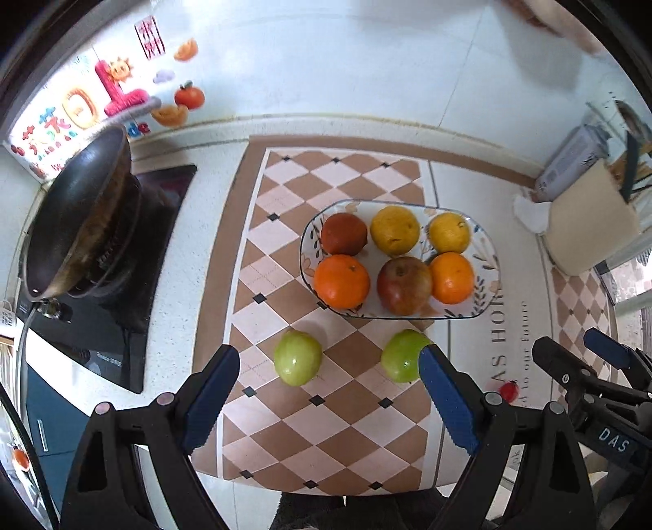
The estimated depth of the surface at (498, 355) from the camera is 28.4 cm.
From where the picture was taken, the surface at (359, 192) is about 36.1 cm away.
Along the camera's viewing axis, the surface at (276, 173) is 37.3 cm out.
As far as I can tell, the surface at (395, 405) is 26.8 cm from the camera.
The camera's distance to the surface at (398, 140) comes out to 39.0 cm.
In camera coordinates, the surface at (210, 312) has a depth of 30.2 cm.
